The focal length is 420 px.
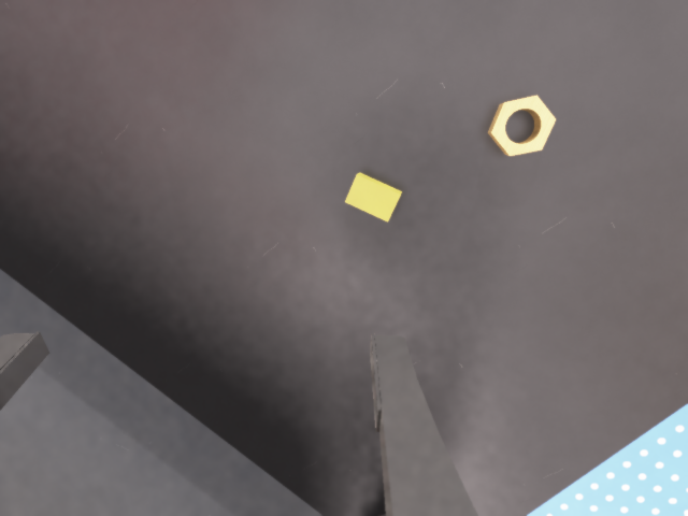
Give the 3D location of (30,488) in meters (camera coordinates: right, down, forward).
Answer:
(-0.364, 0.268, 0.485)

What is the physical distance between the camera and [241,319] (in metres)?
0.42

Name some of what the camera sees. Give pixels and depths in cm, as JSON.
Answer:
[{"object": "block", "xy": [373, 197], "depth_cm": 34.3}, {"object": "nut", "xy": [539, 130], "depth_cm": 30.6}]

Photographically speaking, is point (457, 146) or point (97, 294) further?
point (97, 294)

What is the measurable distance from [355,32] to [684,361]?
384 millimetres

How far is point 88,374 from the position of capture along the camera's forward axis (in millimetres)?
636

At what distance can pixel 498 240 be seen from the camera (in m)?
0.35

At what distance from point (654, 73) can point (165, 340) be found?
491 mm

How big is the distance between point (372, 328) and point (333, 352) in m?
0.05

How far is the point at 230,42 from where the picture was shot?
0.34m

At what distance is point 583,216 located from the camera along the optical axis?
1.095 ft

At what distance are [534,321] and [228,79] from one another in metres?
0.34

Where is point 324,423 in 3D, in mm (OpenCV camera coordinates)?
(-21, 174, 439)

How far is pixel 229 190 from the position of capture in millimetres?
384

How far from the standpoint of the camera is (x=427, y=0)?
31.1 centimetres

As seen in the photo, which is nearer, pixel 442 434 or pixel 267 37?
pixel 267 37

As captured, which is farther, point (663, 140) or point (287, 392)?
point (287, 392)

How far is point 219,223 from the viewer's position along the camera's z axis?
39.5 cm
